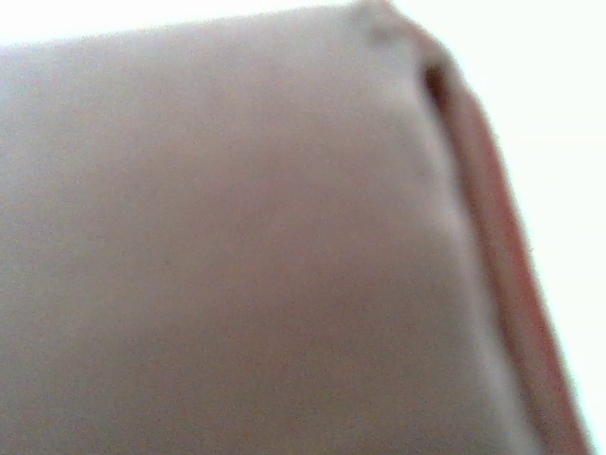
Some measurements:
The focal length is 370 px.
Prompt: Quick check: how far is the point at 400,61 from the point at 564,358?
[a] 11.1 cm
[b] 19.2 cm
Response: a

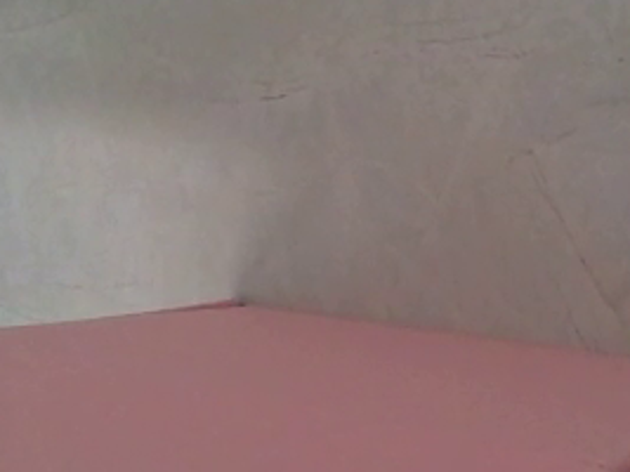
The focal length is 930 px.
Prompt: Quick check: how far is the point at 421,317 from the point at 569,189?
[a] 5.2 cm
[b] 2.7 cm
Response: a

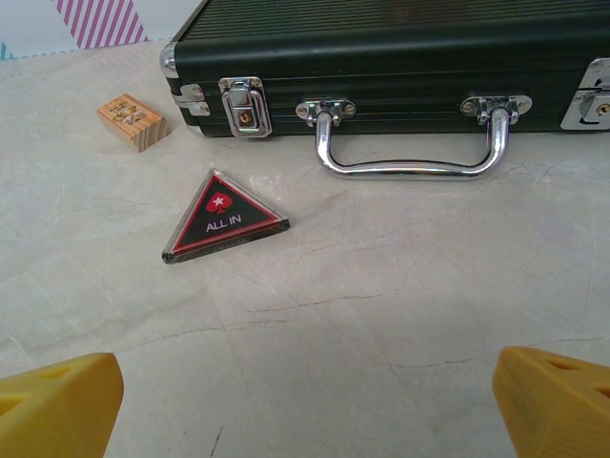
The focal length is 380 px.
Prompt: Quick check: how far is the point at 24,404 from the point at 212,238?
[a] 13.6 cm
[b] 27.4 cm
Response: a

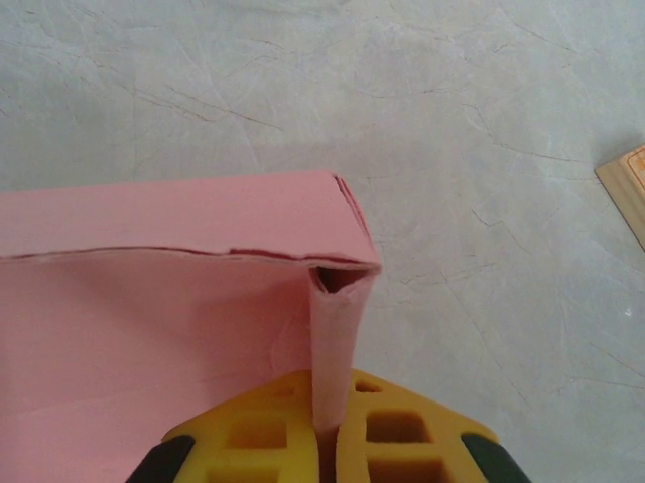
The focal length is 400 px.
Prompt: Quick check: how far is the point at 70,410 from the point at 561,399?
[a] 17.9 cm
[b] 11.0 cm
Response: a

